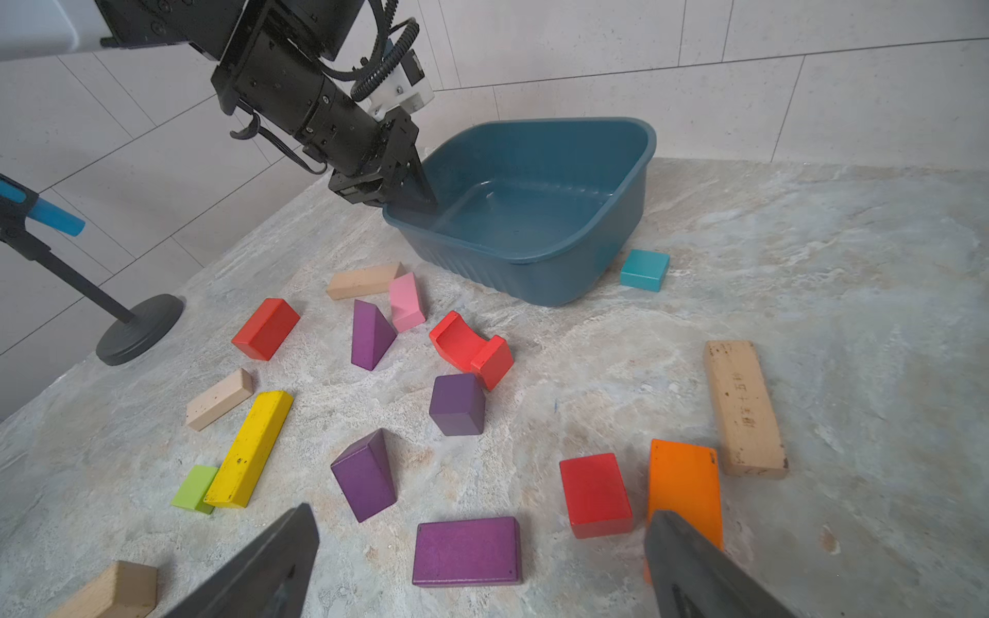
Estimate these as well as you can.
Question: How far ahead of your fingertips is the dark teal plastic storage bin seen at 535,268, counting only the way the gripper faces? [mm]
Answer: 174 millimeters.

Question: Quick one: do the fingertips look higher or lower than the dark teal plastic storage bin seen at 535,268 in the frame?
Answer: Lower.

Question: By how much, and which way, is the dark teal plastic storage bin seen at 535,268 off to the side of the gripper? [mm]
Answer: 37 millimeters to the right.

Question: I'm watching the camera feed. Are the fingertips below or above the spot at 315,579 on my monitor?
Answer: Above.

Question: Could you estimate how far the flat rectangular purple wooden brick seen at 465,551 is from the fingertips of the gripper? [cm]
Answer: 11.6 centimeters.

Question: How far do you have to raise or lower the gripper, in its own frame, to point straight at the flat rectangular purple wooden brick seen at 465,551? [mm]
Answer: 102 millimeters down.

